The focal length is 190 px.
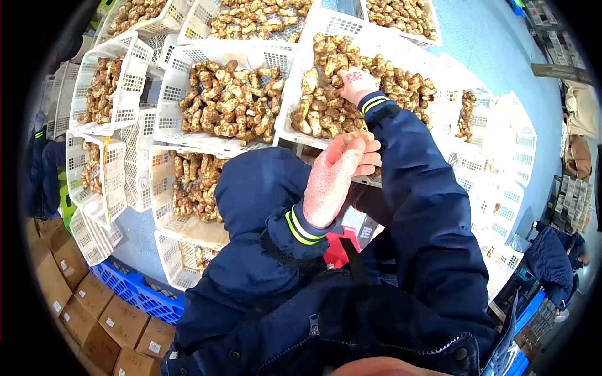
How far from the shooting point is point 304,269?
0.27 m

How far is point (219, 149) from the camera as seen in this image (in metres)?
0.54

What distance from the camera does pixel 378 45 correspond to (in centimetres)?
40.4

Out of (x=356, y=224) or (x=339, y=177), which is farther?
(x=356, y=224)

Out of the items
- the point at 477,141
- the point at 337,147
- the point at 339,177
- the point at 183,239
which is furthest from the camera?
the point at 477,141

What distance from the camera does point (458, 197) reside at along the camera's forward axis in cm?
22.5

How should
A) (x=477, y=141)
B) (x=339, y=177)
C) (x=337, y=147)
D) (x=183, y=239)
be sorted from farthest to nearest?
(x=477, y=141), (x=183, y=239), (x=337, y=147), (x=339, y=177)

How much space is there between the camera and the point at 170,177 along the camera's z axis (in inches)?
26.08

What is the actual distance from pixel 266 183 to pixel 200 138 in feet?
1.53

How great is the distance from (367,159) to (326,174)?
0.09m

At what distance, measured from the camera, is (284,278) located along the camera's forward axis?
237 millimetres

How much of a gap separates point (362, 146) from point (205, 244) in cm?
66.3

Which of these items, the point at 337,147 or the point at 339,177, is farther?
the point at 337,147

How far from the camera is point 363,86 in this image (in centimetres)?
38.7

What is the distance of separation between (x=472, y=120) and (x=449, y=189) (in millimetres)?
958

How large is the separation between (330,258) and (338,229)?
0.23 meters

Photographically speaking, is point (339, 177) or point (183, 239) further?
point (183, 239)

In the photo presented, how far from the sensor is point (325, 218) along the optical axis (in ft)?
0.79

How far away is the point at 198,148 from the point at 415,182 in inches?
23.74

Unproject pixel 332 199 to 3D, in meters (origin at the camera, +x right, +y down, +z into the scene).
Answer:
(0.021, 0.014, 0.228)

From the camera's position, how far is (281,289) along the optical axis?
23.7 centimetres

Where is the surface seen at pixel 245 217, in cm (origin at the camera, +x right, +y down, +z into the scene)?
(-10.4, 4.5, 27.2)

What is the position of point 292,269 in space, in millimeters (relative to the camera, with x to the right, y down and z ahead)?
(-31, 112, 248)
